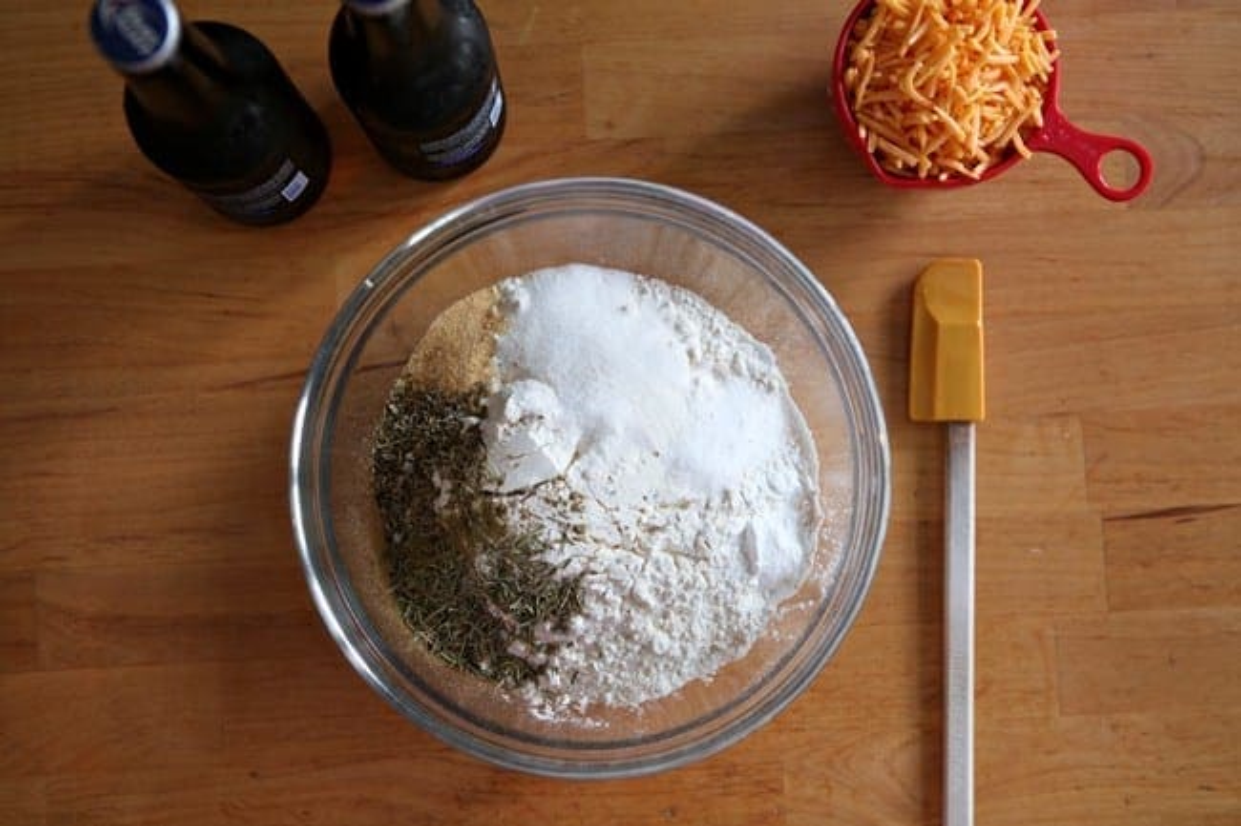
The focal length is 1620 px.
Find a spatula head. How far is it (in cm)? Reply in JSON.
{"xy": [947, 342], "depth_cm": 71.4}
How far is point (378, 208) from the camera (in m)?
0.722
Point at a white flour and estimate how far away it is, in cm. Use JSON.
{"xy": [648, 475], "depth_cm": 66.8}
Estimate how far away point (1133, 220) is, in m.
0.734
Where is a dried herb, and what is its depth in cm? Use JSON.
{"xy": [461, 542], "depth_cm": 66.8}
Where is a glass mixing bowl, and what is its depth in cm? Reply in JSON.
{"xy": [634, 248], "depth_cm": 72.6}
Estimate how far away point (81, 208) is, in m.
0.723
